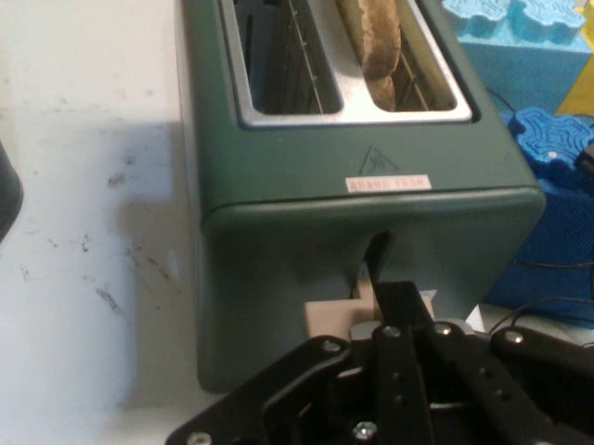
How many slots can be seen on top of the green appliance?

There are two slots.

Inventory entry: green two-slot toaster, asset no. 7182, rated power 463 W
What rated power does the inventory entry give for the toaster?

463 W

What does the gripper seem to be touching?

The toaster's beige lever

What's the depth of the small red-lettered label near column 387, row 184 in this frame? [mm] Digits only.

180

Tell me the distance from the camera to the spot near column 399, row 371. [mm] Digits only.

117

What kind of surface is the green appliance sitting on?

It is sitting on a white surface with some dark scuffs and marks.

